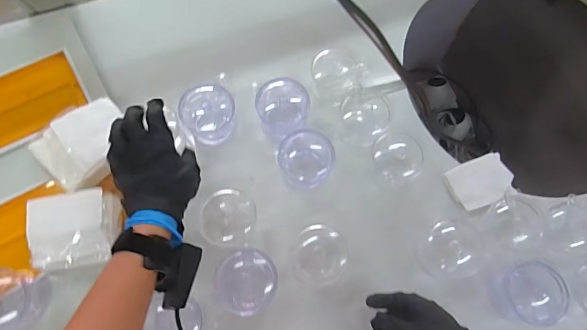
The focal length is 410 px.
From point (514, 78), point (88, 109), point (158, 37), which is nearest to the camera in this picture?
point (88, 109)

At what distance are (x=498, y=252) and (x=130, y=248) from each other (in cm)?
48.5

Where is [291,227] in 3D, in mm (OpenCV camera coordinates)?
(-3, 96, 624)

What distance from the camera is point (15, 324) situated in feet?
1.65

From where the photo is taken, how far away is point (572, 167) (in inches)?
40.89

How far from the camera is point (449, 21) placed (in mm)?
1280

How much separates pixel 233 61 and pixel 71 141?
0.30 meters

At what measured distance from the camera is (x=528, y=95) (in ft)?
3.76

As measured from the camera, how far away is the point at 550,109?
107.4 centimetres

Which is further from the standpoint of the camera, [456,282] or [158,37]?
[158,37]

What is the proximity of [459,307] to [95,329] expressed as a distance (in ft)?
1.53

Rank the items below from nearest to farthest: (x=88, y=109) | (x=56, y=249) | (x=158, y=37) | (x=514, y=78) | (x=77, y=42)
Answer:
(x=56, y=249) → (x=88, y=109) → (x=77, y=42) → (x=158, y=37) → (x=514, y=78)

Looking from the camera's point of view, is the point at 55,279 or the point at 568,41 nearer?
the point at 55,279

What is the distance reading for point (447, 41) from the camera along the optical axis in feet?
4.38

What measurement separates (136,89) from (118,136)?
0.20m

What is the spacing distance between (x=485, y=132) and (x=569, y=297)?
89.8 cm

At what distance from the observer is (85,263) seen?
0.53m

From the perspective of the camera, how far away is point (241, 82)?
68.9 cm

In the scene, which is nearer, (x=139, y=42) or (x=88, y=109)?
(x=88, y=109)

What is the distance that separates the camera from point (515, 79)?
1173 mm

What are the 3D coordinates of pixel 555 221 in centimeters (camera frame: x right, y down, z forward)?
(38.4, 8.3, 58.4)

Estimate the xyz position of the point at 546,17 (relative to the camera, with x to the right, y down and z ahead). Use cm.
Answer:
(63.0, -36.5, 98.3)

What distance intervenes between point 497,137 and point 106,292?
1.27 meters
